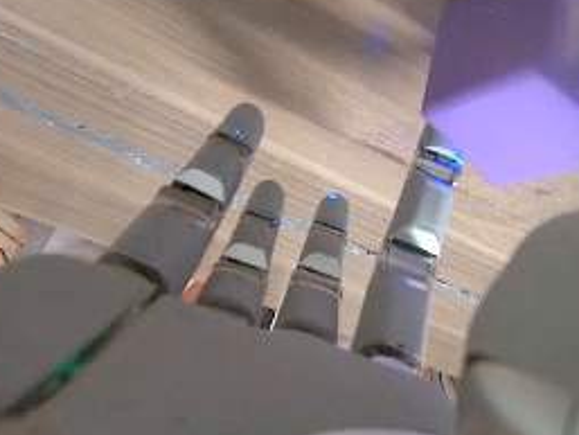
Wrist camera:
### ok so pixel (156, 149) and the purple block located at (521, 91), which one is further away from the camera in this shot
Pixel (156, 149).

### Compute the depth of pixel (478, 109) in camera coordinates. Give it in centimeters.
12.1 cm.

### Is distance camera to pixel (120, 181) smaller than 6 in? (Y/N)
N.

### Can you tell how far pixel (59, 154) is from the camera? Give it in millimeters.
366 mm.

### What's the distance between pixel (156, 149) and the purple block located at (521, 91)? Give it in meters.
0.239 m.

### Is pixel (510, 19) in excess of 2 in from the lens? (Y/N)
Y.

